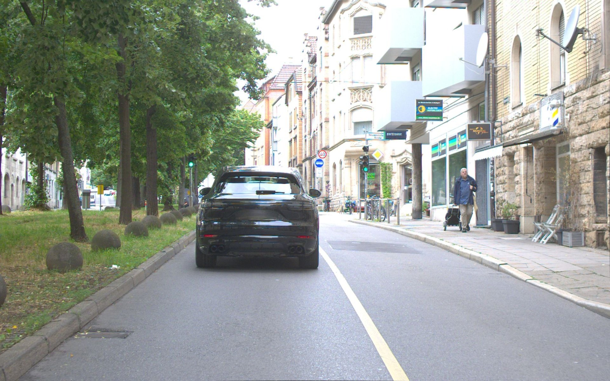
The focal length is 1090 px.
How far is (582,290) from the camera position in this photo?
50.7 feet

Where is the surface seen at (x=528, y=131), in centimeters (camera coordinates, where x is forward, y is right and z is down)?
(2821, 585, -142)

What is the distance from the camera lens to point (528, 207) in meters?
28.3

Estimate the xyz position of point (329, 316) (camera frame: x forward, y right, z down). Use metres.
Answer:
(11.79, 0.29, 1.40)

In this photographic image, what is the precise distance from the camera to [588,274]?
56.9ft

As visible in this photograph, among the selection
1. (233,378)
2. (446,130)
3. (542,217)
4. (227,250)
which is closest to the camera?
(233,378)

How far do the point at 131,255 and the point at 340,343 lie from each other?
7.52m

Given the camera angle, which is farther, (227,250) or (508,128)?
(508,128)

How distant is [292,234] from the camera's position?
16306mm

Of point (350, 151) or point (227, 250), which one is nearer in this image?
point (227, 250)

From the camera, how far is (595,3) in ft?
74.0

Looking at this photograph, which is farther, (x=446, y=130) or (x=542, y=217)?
(x=446, y=130)

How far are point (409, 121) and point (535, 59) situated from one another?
50.3 ft

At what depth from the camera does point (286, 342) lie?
9995mm

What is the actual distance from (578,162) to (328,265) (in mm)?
7688

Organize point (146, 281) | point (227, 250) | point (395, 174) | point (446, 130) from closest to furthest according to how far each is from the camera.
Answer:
1. point (146, 281)
2. point (227, 250)
3. point (446, 130)
4. point (395, 174)

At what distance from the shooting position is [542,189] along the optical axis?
91.8ft

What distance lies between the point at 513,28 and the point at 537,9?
2.82 m

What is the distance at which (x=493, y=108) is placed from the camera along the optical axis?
33.4m

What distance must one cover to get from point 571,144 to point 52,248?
12.1 meters

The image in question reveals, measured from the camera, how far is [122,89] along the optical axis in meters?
27.4

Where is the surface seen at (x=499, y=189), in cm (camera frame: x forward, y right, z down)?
(3103, 561, 7)

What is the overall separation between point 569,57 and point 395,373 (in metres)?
18.2
